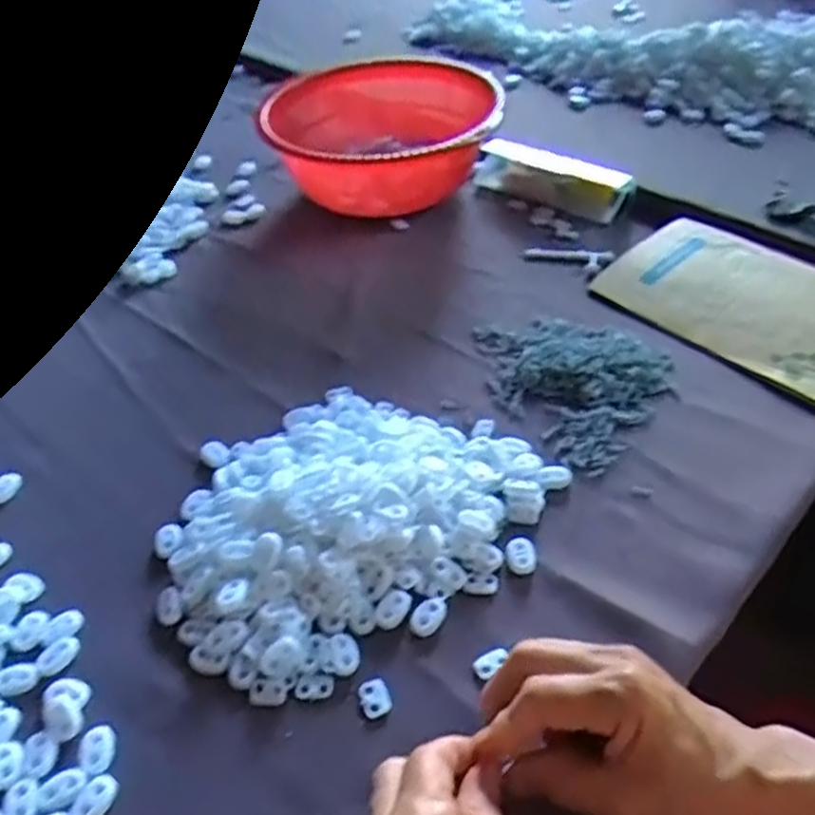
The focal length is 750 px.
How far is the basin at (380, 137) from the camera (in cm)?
76.9
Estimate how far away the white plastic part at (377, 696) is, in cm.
38.2
